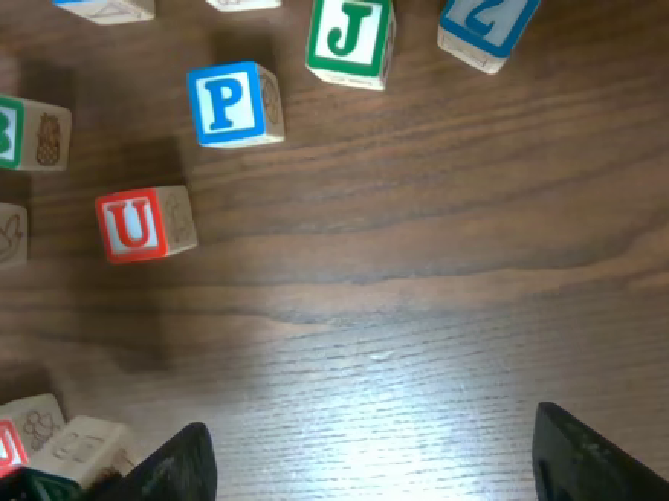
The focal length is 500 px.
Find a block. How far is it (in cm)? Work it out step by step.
Position in the image: (16, 129)
Endpoints: (8, 167), (21, 99)
Span in the image = √((21 - 8)² + (167 - 99)²) = 69 px
Real span ≈ 3.0 cm
Depth = focal length × real span / span in the image = 500 × 3.0 / 69 = 21.7 cm
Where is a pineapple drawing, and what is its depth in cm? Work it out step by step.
Position in the image: (49, 130)
Endpoints: (47, 165), (50, 115)
Span in the image = √((50 - 47)² + (165 - 115)²) = 50 px
Real span ≈ 2.4 cm
Depth = focal length × real span / span in the image = 500 × 2.4 / 50 = 24.0 cm
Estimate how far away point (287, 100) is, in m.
0.227
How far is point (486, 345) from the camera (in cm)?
23.7
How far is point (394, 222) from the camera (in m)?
0.232
